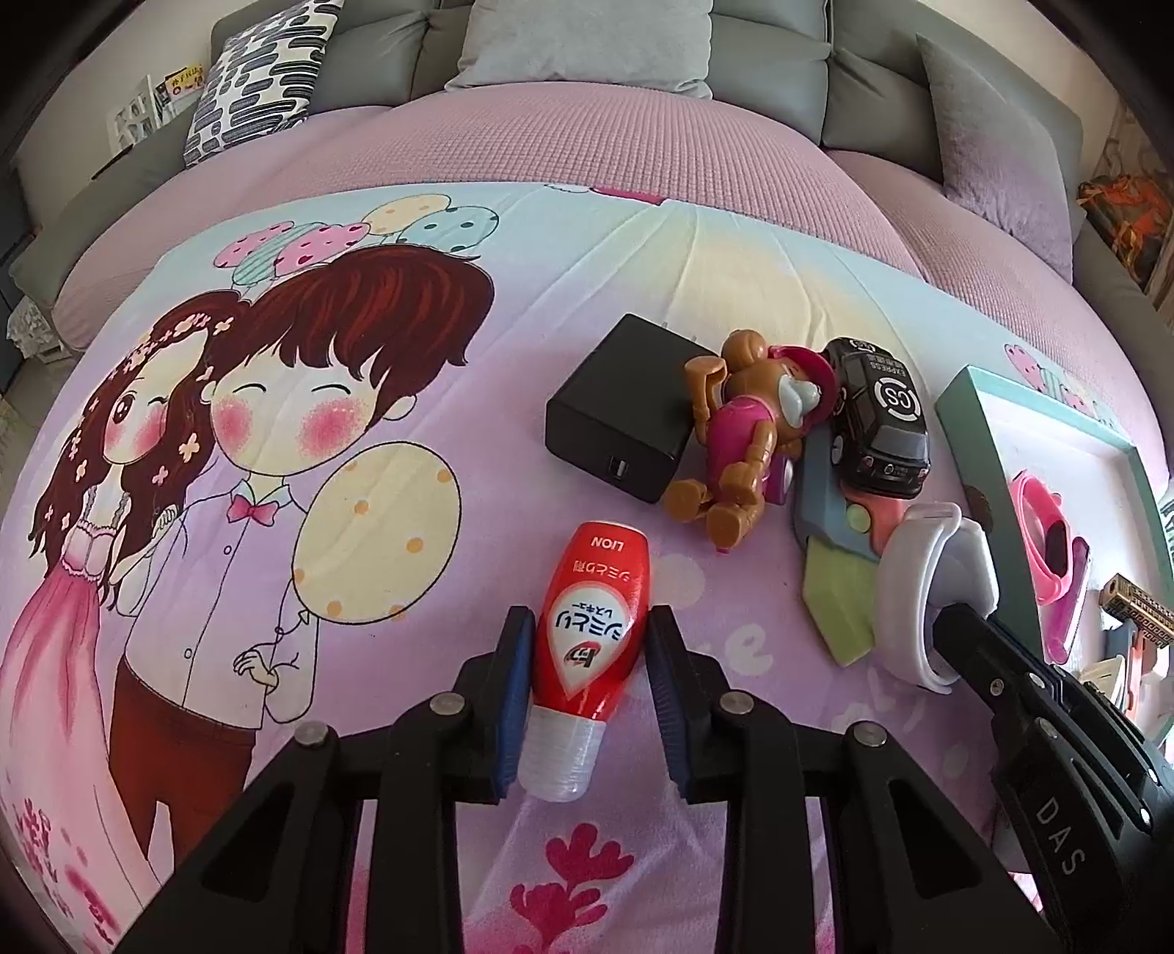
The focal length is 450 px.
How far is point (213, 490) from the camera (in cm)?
13.8
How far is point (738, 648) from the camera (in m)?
0.13
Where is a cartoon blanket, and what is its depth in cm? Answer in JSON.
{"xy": [291, 492], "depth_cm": 14.1}
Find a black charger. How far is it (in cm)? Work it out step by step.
Position in the image: (621, 415)
Edges: (573, 372), (690, 433)
Apparent size = √((690 − 573)² + (433 − 372)²) = 132 px
Physical size ≈ 3.9 cm
Depth = focal length × physical size ÷ apparent size = 450 × 3.9 ÷ 132 = 13.3 cm
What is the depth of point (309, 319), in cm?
17.2
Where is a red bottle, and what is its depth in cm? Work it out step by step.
Position in the image: (593, 617)
Edges: (535, 651), (629, 673)
Apparent size = √((629 − 535)² + (673 − 651)²) = 97 px
Physical size ≈ 2.4 cm
Depth = focal length × physical size ÷ apparent size = 450 × 2.4 ÷ 97 = 11.1 cm
